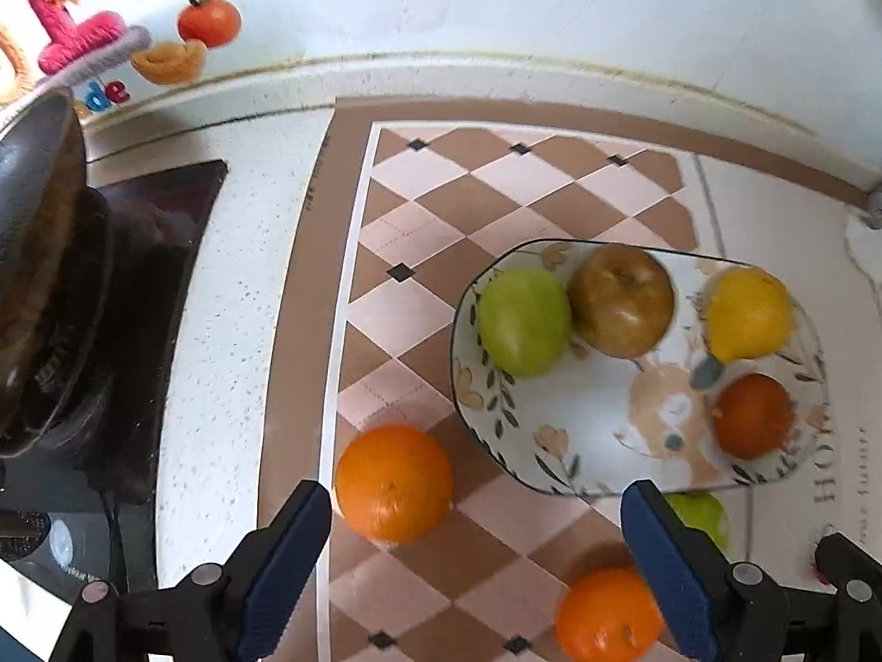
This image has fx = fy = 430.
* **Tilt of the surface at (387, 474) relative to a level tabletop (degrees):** 10
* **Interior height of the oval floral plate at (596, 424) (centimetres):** 2.1
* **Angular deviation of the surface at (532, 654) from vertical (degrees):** 90
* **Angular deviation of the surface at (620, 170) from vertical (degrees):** 90
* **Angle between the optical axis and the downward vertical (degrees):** 19
